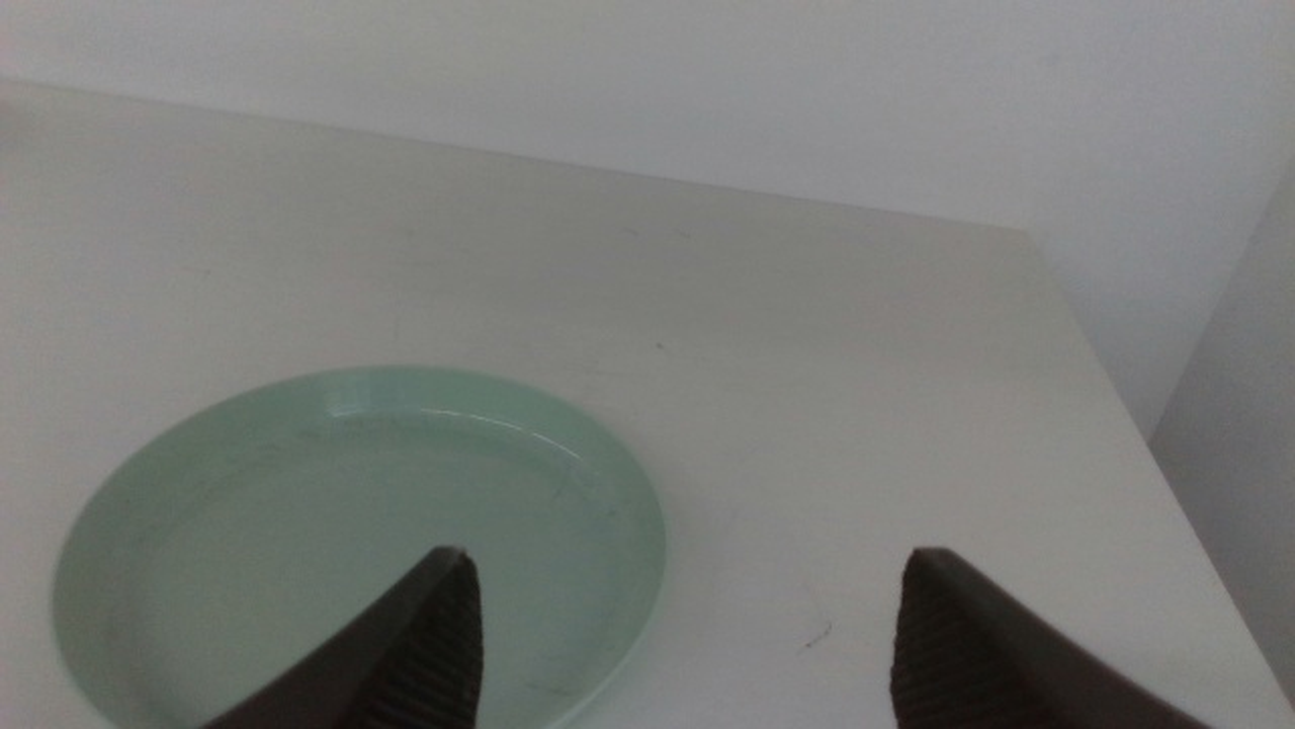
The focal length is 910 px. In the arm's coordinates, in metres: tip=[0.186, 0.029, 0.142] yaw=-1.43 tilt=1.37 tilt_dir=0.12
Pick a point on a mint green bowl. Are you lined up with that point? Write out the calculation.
Mint green bowl: pixel (357, 547)
Spot straight below the gripper: below the picture
Gap right in the picture ≈ -0.093 m
Gap up in the picture ≈ 0.150 m
Picture right, in the arm's axes = (cos(yaw), sin(yaw)) = (cos(-1.43), sin(-1.43)) = (0.140, -0.990)
Picture up, in the arm's axes = (-sin(yaw), cos(yaw)) = (0.990, 0.140)
Move = gap right × picture right + gap up × picture up = -0.093 × (0.140, -0.990) + 0.150 × (0.990, 0.140) = (0.135, 0.113) m
New position = tip + move = (0.186, 0.029) + (0.135, 0.113) = (0.321, 0.142) m
Distance to move = √(0.135² + 0.113²) = 0.176 m
Lined up (within 0.02 m)? 0.176 ≥ 0.02, so no
